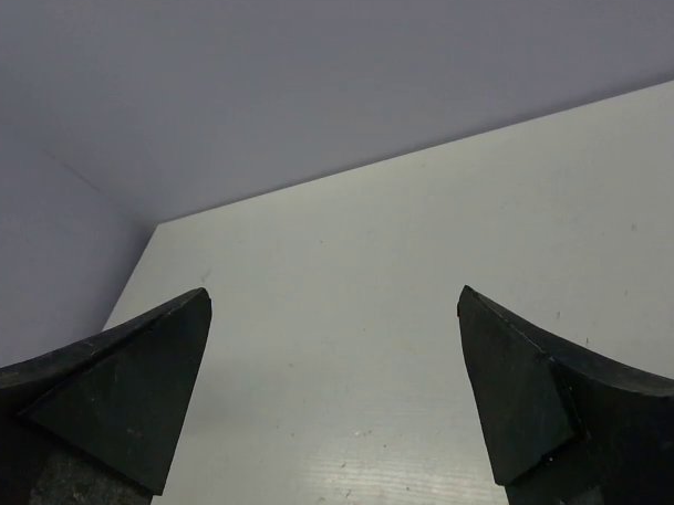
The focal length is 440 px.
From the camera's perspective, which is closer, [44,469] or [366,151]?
[44,469]

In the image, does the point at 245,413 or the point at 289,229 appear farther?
the point at 289,229

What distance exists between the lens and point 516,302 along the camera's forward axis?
443 mm

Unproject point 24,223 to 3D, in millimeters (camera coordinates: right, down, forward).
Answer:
(-582, -54, 818)

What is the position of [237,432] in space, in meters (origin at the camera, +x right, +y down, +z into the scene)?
(-0.122, 0.222, 0.540)

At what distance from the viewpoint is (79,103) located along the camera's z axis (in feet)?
2.386

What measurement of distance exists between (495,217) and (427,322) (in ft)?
0.501

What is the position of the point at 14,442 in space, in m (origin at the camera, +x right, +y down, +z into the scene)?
(-0.048, 0.028, 0.066)

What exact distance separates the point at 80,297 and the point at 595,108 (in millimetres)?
947

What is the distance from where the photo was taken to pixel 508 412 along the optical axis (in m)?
0.103

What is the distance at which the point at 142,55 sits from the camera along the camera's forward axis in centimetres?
62.3

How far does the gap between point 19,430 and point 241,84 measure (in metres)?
0.632

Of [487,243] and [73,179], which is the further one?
[73,179]

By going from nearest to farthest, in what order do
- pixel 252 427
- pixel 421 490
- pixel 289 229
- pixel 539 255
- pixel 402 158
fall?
pixel 421 490, pixel 539 255, pixel 252 427, pixel 402 158, pixel 289 229

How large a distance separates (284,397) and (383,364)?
134mm

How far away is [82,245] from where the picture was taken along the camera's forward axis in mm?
898

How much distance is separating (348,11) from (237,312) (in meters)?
0.442

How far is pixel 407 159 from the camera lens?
0.664 m

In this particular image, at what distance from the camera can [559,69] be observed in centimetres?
51.5

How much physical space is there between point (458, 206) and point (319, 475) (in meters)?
0.356

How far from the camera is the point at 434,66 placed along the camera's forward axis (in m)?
0.546

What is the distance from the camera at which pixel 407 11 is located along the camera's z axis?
49.6 cm

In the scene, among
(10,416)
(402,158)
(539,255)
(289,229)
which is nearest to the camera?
(10,416)
